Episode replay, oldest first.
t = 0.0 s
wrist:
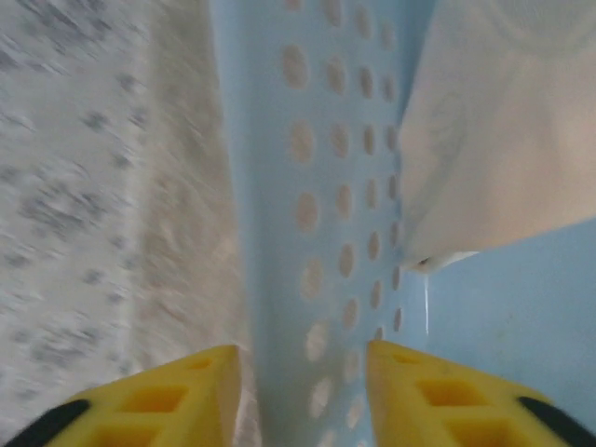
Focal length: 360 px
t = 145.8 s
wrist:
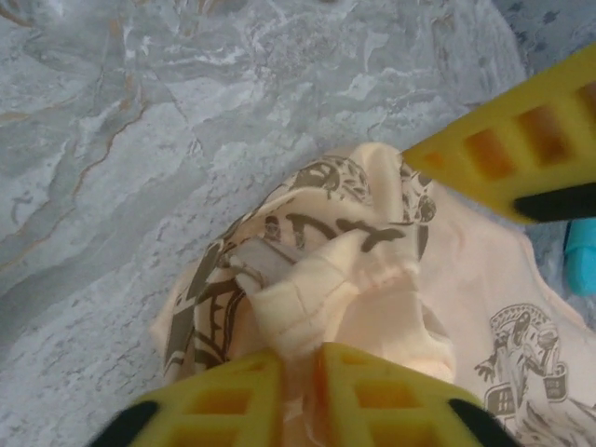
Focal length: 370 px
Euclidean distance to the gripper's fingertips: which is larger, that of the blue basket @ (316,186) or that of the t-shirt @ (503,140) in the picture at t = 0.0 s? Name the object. t-shirt
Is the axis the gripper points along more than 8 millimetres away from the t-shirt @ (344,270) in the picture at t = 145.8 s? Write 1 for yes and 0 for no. 1
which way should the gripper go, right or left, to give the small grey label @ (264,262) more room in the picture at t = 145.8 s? right
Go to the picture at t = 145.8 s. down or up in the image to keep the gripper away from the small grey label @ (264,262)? down
